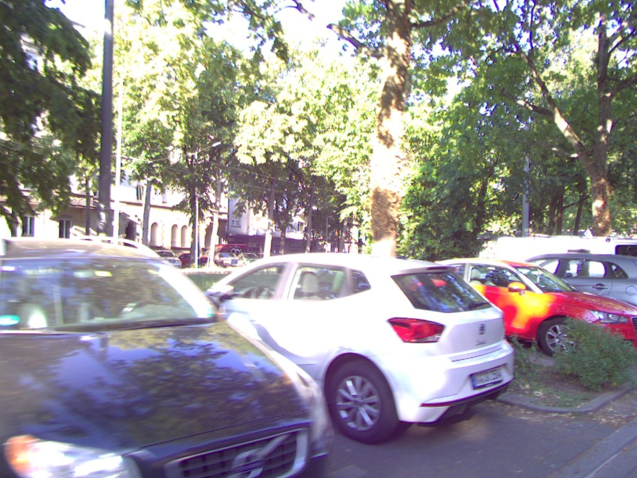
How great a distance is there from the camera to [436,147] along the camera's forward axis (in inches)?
1191

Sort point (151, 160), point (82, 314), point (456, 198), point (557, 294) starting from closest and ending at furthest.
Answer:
point (82, 314) → point (557, 294) → point (456, 198) → point (151, 160)

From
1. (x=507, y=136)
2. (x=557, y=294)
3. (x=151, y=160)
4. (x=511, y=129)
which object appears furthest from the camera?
(x=151, y=160)

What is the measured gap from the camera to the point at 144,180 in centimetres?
2815

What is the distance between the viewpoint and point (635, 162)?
25251mm

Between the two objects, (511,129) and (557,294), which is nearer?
(557,294)

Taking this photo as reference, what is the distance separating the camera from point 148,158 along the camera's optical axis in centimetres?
2773

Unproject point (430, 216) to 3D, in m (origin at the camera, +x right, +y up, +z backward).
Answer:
(5.92, 1.16, -28.55)

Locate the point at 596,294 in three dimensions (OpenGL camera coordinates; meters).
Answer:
(4.09, -0.81, -8.13)

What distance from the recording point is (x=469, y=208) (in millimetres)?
24700

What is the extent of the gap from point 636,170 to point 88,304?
2730cm

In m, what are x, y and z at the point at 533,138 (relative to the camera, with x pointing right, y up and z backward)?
(7.90, 3.58, -20.20)

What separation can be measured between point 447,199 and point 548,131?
9.53m

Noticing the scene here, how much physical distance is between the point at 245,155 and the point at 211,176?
9007 mm

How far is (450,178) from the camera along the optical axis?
920 inches

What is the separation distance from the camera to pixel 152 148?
2750cm

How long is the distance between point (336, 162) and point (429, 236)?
6.59 metres

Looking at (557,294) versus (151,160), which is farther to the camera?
(151,160)

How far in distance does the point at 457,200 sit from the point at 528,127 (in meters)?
9.51

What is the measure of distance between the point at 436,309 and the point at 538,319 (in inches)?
194

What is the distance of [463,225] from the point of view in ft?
80.1

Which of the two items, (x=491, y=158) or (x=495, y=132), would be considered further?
(x=491, y=158)

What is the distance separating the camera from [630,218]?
46.6 metres
